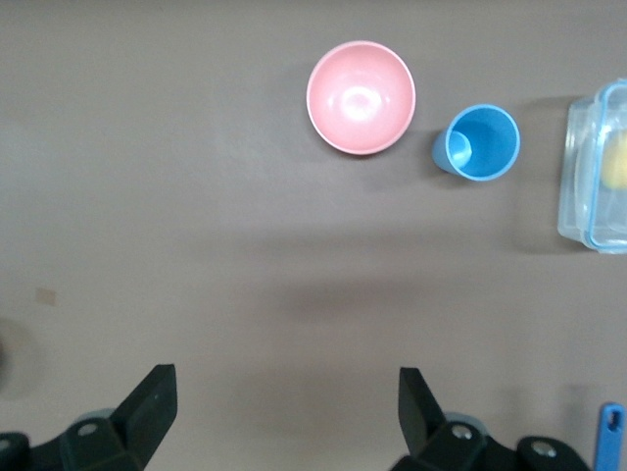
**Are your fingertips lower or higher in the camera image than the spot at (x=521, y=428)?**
higher

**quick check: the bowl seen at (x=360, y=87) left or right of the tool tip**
right

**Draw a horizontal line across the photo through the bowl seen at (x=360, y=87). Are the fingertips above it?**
no

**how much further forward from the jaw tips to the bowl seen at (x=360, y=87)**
365 millimeters

